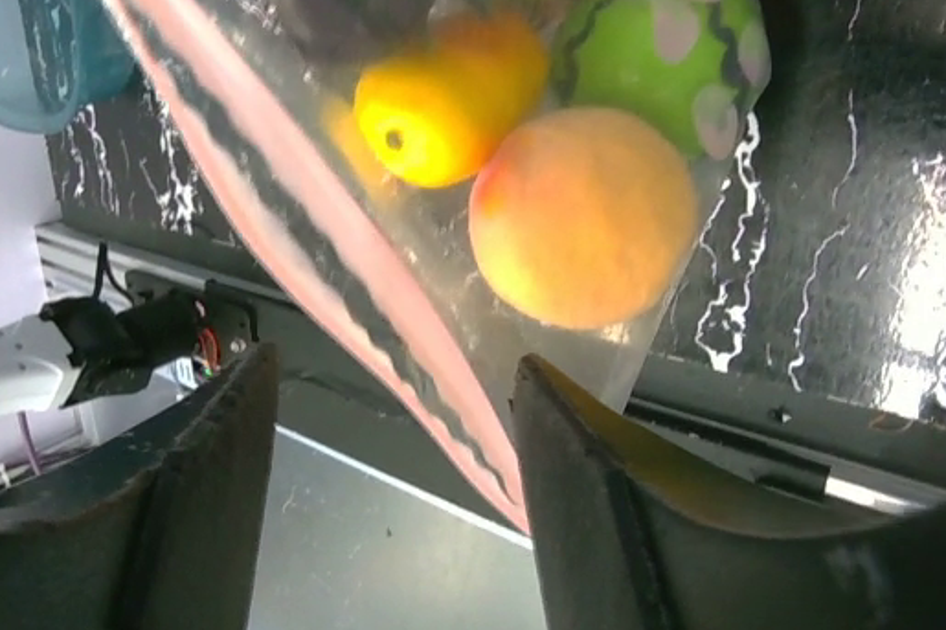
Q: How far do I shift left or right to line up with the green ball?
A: 9.9 cm to the right, more or less.
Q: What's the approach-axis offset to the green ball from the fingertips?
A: About 14.6 cm.
